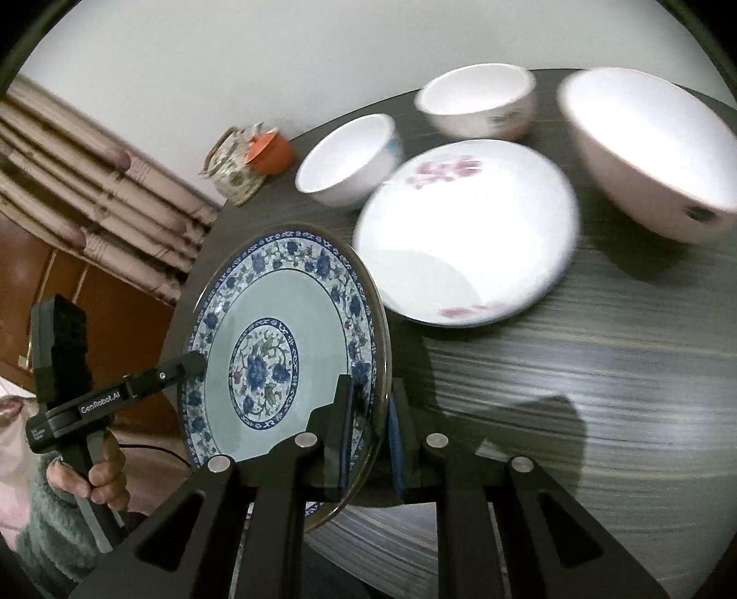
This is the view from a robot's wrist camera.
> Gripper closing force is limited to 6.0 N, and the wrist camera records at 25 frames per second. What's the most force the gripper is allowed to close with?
6.0 N
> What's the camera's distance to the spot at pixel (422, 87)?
Depth: 338 millimeters.
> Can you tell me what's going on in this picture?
A gripper holds a blue-patterned plate upright over a dark, streaked tabletop with white bowls and another plate, while a hand at the left holds a second gripper device against the plate.
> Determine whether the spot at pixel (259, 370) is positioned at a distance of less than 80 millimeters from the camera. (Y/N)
N
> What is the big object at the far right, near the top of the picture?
A large bowl
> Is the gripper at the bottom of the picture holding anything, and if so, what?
Yes, its jaws are closed around the edge of a plate with a blue floral pattern.
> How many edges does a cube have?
12 edges
